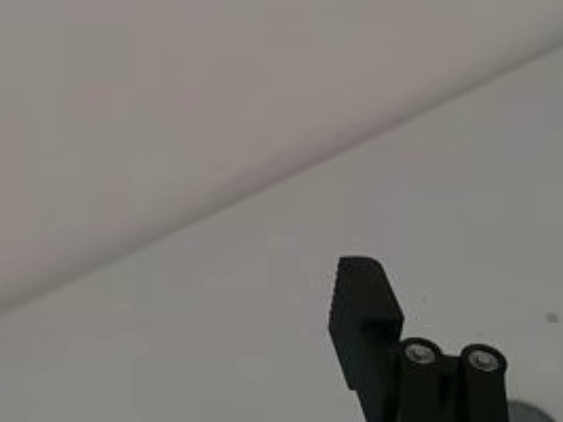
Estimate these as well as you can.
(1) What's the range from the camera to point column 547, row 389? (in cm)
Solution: It's roughly 29.7 centimeters from the lens.
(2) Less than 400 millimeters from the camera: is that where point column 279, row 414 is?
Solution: Yes
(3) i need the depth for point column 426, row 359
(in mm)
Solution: Point column 426, row 359 sits about 139 millimeters away.
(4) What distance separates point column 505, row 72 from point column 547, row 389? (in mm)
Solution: That's roughly 260 millimeters.
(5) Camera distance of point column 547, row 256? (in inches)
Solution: It's roughly 14.2 inches from the lens.
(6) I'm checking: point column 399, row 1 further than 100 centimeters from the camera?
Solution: No
